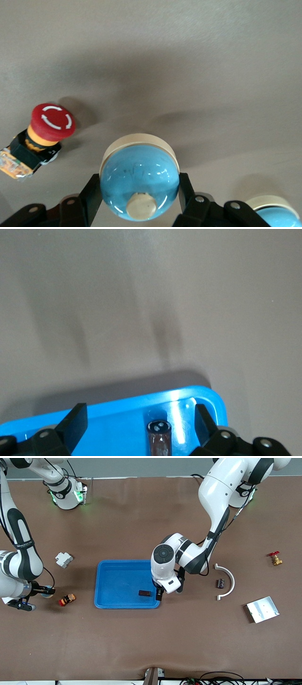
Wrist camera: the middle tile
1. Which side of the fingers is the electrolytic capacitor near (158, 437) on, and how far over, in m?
right by 0.017 m
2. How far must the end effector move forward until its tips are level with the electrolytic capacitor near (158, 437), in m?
0.034 m
